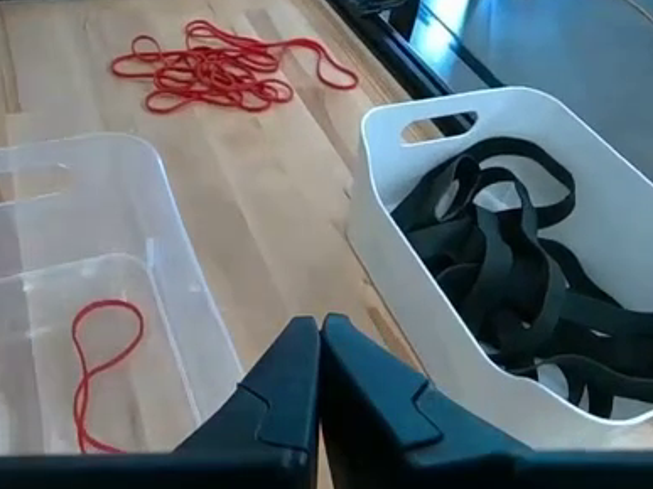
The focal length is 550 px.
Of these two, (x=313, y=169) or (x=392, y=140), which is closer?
(x=392, y=140)

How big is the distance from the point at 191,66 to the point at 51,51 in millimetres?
116

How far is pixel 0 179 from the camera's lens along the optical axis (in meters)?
0.33

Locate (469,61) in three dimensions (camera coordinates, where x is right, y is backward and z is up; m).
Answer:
(0.599, -2.382, 0.775)

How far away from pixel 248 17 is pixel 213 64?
9.7cm

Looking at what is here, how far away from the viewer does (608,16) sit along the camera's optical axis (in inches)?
115.90

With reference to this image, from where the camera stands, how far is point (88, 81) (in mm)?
411

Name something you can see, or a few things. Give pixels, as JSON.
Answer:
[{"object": "red band", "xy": [85, 376]}]

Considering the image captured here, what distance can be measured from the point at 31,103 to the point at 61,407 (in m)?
0.24

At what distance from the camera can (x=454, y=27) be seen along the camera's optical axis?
2.57 meters

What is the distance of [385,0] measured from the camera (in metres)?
0.53

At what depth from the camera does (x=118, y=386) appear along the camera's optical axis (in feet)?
0.85

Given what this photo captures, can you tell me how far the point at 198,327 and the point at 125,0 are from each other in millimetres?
373

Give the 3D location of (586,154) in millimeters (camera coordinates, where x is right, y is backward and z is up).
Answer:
(151, -335, 53)

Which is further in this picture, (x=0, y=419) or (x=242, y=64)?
(x=242, y=64)

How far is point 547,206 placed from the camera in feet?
1.16

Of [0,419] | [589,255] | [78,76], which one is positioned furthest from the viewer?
[78,76]

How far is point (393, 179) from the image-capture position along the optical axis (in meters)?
0.35
